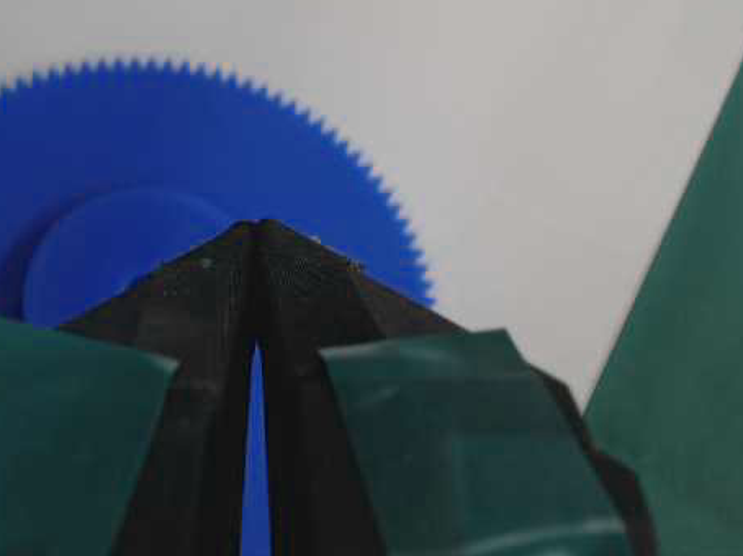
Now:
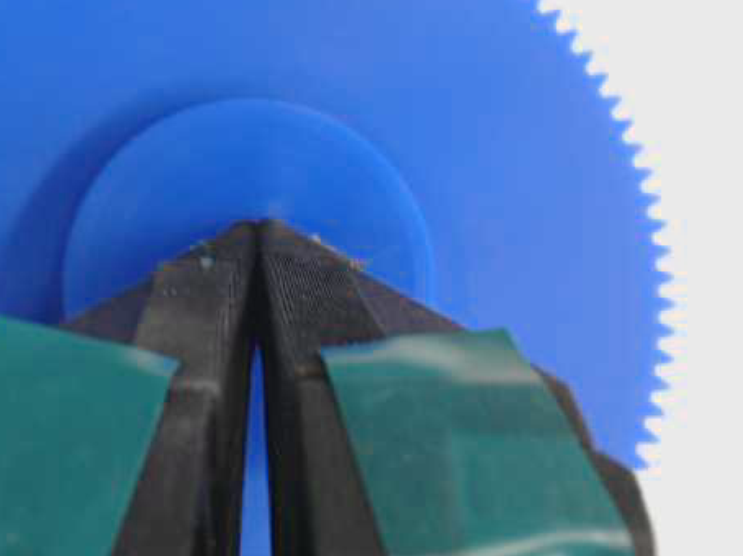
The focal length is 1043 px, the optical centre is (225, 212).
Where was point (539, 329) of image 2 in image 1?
hidden
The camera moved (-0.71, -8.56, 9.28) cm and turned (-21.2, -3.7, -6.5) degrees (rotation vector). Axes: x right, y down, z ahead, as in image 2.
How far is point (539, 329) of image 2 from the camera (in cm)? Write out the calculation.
Same point in image 1: hidden, so can't triangulate
Depth by eye ~ 16.4 cm
